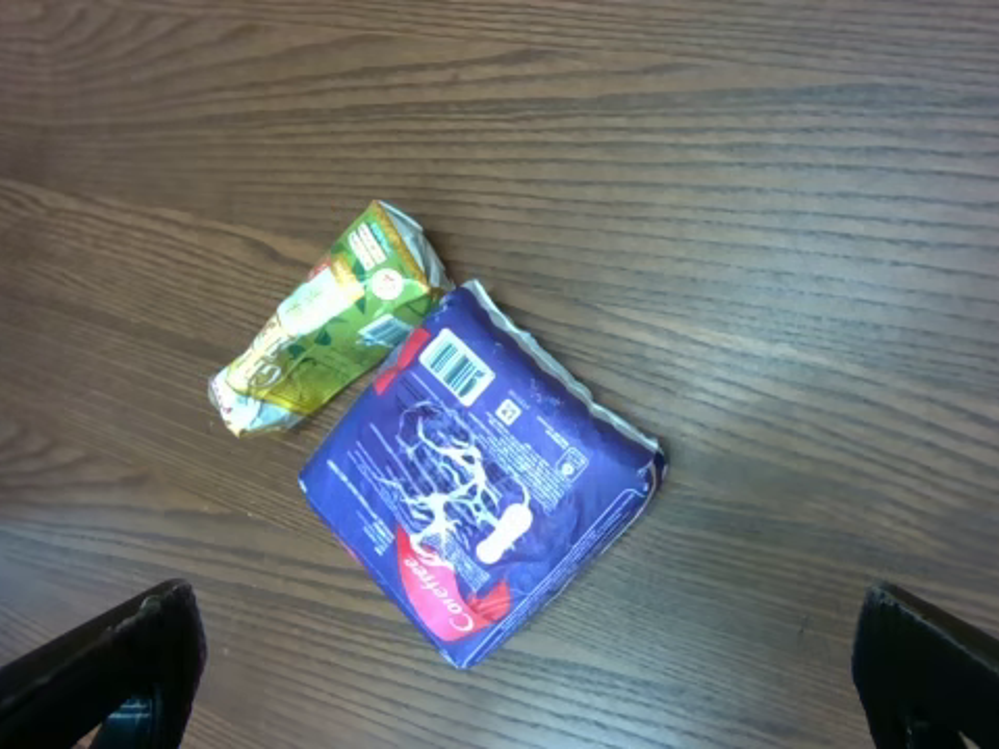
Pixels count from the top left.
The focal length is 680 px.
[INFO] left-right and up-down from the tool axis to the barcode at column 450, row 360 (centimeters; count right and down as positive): -3.3, 4.5
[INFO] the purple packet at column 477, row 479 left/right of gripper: left
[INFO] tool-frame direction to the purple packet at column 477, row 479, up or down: down
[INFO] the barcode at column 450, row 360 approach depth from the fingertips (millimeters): 194
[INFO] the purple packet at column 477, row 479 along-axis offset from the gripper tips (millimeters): 166
